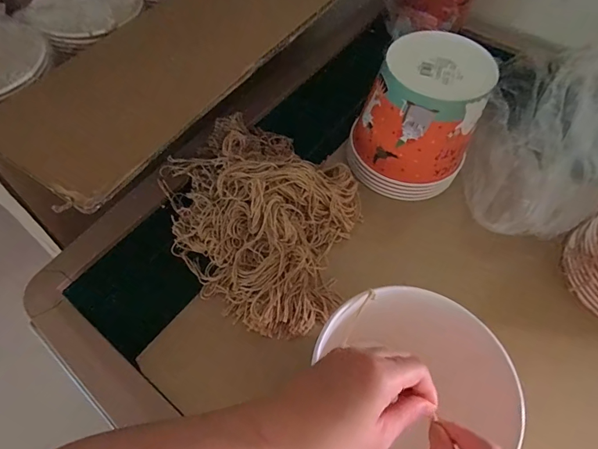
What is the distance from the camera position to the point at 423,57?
0.51 meters

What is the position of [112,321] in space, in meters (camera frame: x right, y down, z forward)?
(-0.264, 0.137, 0.538)

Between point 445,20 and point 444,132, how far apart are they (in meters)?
0.32

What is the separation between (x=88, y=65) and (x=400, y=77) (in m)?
0.40

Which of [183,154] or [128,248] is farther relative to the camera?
[183,154]

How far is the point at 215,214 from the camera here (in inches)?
19.40

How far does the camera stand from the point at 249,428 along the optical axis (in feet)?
0.89

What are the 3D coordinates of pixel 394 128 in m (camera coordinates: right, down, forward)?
(0.117, -0.119, 0.505)

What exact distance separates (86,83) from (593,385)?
723mm

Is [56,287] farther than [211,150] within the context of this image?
No

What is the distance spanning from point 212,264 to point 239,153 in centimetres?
15.2

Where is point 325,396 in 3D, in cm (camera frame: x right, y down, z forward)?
(1.7, 11.6, 27.1)

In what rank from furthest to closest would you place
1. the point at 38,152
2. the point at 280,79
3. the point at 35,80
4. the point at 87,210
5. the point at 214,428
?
1. the point at 280,79
2. the point at 38,152
3. the point at 35,80
4. the point at 87,210
5. the point at 214,428

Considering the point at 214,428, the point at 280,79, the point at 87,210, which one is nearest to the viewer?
the point at 214,428

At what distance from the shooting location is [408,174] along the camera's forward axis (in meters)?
0.55

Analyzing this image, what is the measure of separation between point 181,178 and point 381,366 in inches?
15.86

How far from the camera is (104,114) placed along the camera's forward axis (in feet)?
1.81

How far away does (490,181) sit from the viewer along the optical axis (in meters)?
0.58

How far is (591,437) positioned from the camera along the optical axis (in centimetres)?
46.9

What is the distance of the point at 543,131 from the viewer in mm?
572

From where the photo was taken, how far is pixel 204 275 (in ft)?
1.66

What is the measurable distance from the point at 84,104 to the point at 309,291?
15.67 inches

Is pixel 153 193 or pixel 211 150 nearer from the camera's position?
pixel 153 193
